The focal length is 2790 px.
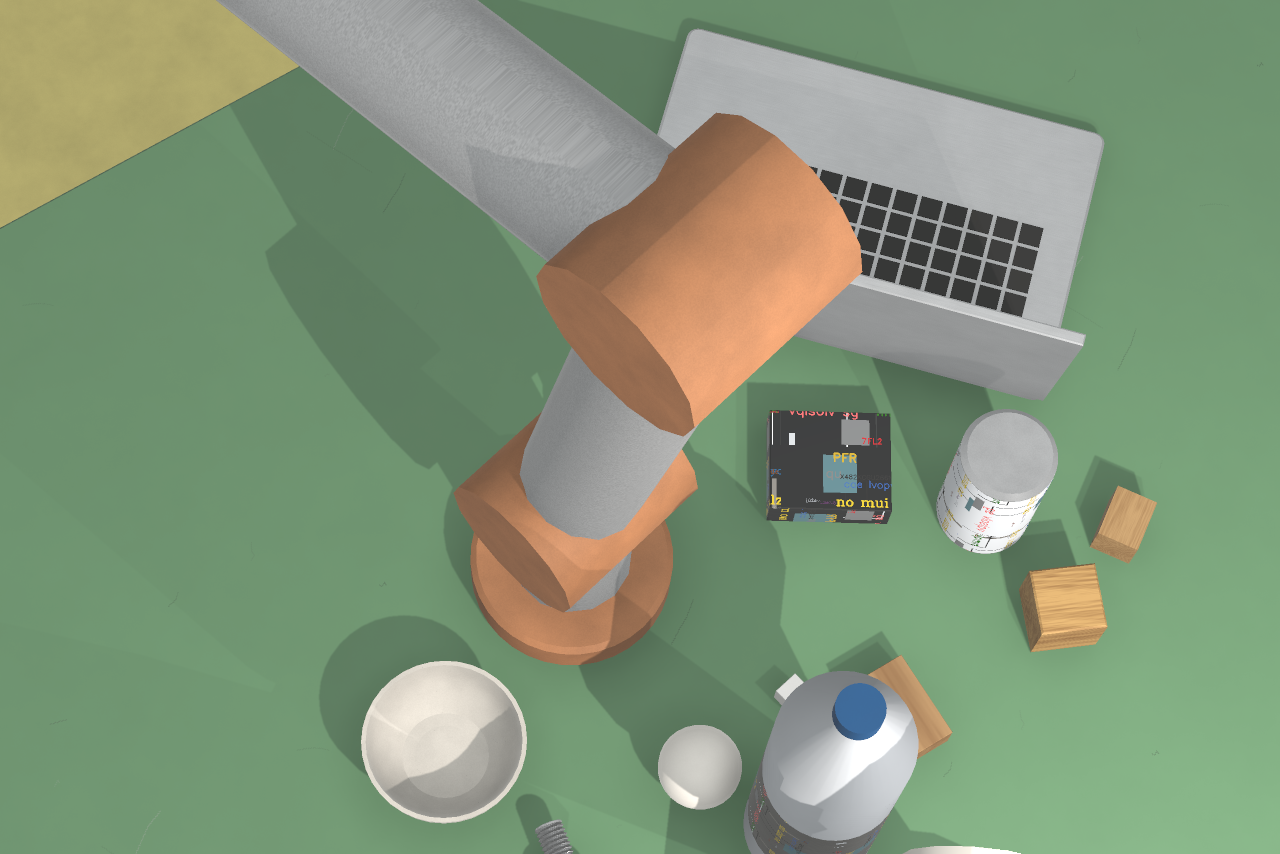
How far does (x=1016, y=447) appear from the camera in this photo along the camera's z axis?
1868 mm

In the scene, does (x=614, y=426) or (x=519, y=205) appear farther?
(x=614, y=426)

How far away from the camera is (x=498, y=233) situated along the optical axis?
80.33 inches

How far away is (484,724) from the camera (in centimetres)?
190.3

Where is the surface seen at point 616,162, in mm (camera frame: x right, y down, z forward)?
(-11, -126, 1326)

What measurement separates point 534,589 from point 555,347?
261 mm

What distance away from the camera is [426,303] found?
2.02 m

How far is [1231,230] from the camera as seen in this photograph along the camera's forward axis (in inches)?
81.33

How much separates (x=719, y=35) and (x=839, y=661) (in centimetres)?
48.8

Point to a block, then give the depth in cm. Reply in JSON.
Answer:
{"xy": [1123, 524], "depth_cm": 194.8}

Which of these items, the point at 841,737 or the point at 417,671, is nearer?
the point at 841,737

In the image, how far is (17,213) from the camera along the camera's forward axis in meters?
2.84

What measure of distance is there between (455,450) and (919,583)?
341mm

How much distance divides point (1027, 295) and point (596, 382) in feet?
2.16

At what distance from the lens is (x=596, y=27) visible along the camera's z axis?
82.79 inches

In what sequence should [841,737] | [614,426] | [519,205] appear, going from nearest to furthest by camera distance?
1. [519,205]
2. [614,426]
3. [841,737]

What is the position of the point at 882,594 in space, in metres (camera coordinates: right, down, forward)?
(0.170, 0.117, 1.956)

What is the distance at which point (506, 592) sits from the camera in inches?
75.14
